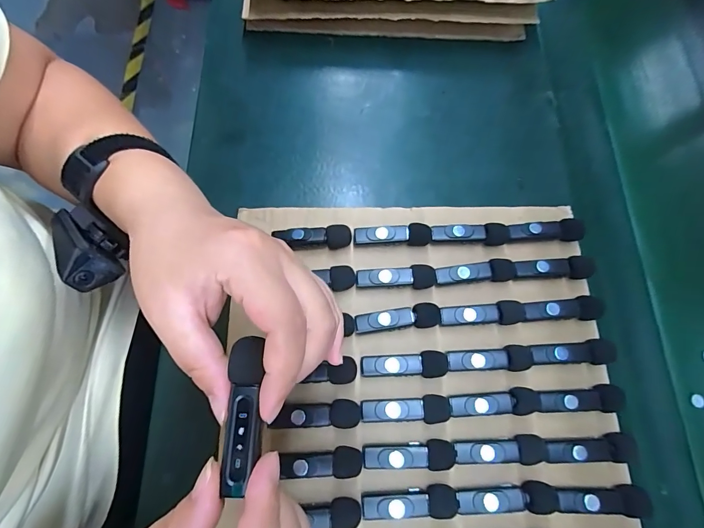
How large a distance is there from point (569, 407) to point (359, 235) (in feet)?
0.665

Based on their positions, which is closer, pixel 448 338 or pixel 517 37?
pixel 448 338

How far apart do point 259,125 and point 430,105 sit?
0.169 metres

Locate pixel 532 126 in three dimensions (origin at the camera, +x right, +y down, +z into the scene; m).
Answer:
(0.180, -0.137, 0.361)

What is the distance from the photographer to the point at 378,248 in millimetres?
316

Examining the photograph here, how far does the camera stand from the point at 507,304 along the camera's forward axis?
0.945 ft

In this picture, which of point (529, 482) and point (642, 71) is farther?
point (642, 71)

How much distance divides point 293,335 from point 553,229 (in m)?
0.253

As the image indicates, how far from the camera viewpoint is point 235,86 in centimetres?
36.7

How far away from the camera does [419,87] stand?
37.3cm

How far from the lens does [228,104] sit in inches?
14.18

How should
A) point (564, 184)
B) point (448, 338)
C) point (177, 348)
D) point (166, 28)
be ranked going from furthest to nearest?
point (166, 28) > point (564, 184) > point (448, 338) > point (177, 348)

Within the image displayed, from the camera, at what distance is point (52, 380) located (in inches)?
9.83

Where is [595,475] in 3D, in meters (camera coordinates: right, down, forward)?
(0.174, 0.150, 0.260)

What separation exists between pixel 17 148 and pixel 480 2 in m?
0.409

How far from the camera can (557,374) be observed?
0.913 feet

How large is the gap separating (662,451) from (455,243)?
223mm

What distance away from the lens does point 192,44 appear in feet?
4.201

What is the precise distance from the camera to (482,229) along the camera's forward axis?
307 millimetres

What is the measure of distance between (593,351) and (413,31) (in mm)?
348

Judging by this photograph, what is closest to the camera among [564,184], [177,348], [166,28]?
[177,348]

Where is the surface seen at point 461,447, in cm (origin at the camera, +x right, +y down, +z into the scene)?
(7.8, 13.1, 26.0)
